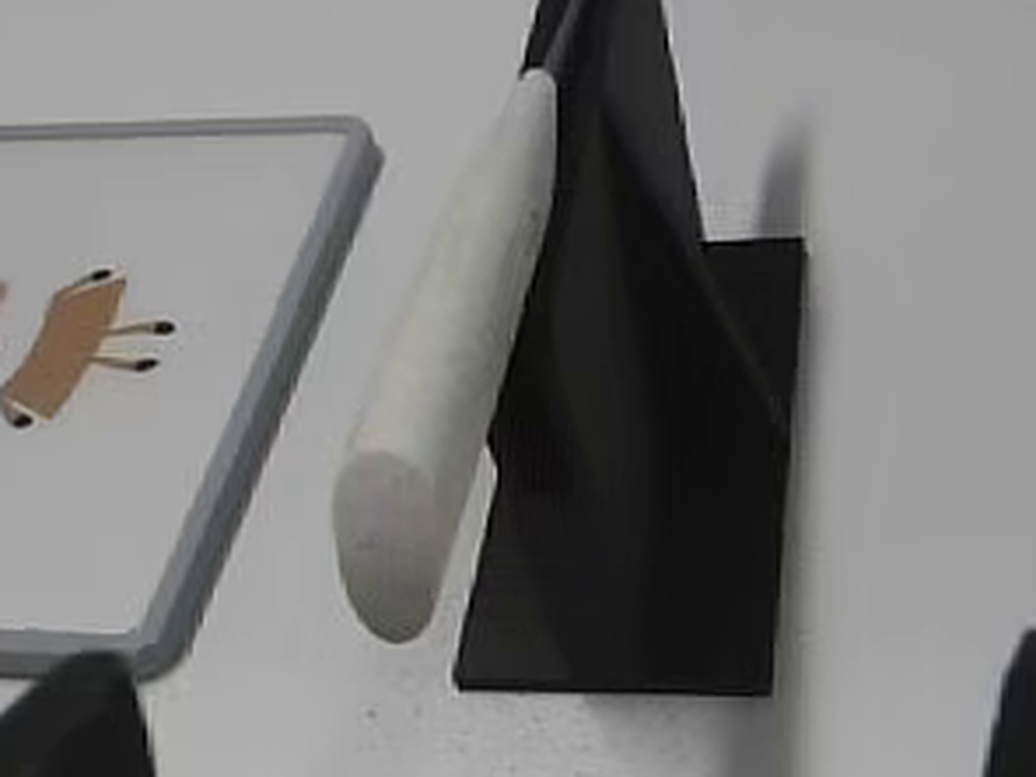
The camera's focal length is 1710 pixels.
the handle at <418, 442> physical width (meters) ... 0.020
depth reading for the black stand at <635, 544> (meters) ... 0.401
